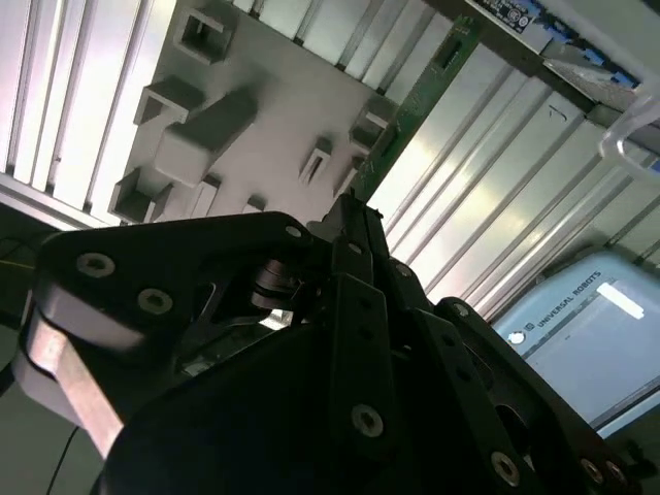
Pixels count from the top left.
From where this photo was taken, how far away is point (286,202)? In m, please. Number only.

0.399

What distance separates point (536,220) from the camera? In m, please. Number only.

0.401

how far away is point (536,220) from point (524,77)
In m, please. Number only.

0.139

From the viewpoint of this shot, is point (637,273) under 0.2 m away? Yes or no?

No.

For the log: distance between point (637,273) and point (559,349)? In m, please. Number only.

0.110

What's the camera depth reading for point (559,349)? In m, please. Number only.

0.440

